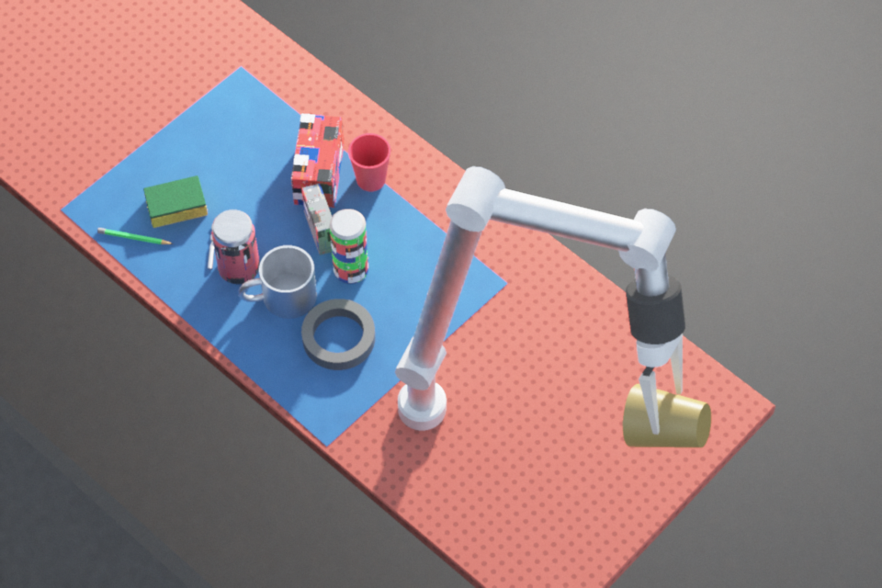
The camera depth at the pencil at (132, 236) is three hundred twenty-six centimetres.
A string stretched from point (373, 180) to the jar at (235, 246) would measure twenty-seven centimetres.
The jar at (235, 246) has a depth from the camera of three hundred thirteen centimetres.
Point (152, 318) sits four hundred twenty centimetres from the camera.
Depth-wise, of point (280, 490) and the can at (349, 246), the nearer is the can at (349, 246).
In the comparison between point (446, 277) and point (373, 180), the closer to the camera is point (446, 277).
Measured from the camera, point (250, 284) is three hundred fourteen centimetres away.
Of point (248, 272) and point (706, 296), the camera is closer to point (248, 272).
